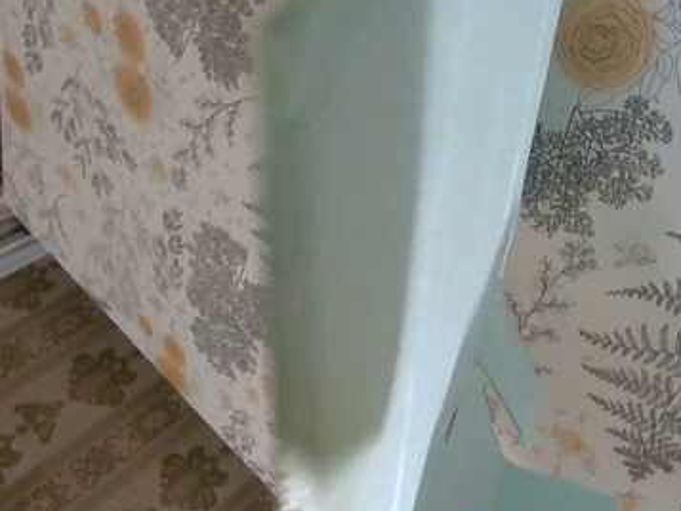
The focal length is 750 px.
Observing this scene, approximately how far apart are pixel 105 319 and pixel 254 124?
0.44 metres

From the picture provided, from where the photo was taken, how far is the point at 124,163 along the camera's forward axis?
558 mm

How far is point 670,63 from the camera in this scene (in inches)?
10.83

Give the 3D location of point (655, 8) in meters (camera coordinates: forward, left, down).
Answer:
(0.270, -0.113, -0.089)

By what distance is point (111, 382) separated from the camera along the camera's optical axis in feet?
2.49

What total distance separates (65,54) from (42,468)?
0.38 m

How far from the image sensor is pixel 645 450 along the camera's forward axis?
1.194ft

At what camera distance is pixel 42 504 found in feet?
2.19

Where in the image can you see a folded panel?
[411,170]

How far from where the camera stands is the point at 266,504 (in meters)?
0.73

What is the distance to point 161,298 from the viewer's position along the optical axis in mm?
621

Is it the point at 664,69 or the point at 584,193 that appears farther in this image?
the point at 584,193

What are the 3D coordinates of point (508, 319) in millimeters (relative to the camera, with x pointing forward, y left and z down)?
(385, -87, 33)

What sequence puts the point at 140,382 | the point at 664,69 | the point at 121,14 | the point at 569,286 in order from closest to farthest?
the point at 664,69 → the point at 569,286 → the point at 121,14 → the point at 140,382

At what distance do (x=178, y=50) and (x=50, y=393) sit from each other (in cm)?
42.4

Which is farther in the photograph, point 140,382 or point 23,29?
point 140,382

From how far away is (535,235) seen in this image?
34.9 centimetres

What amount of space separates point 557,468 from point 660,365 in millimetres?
104
